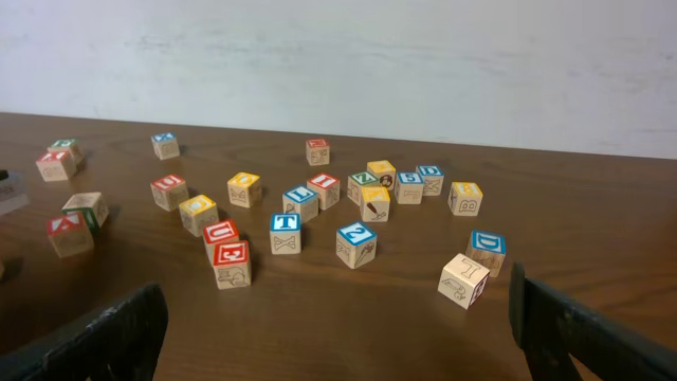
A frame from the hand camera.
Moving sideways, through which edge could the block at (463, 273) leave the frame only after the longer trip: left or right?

left

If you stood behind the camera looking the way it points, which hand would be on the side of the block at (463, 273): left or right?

right

